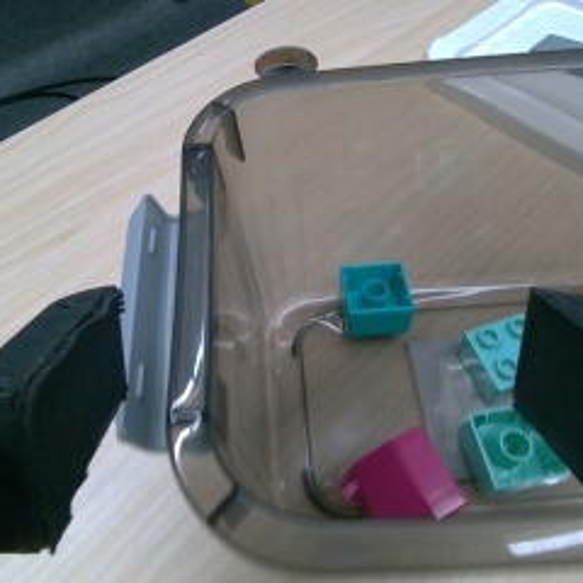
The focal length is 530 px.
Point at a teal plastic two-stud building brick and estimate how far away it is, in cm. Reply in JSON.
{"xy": [375, 287], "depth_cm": 26.8}
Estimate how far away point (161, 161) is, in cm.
36.2
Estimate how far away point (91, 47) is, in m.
1.540
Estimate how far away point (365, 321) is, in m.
0.260
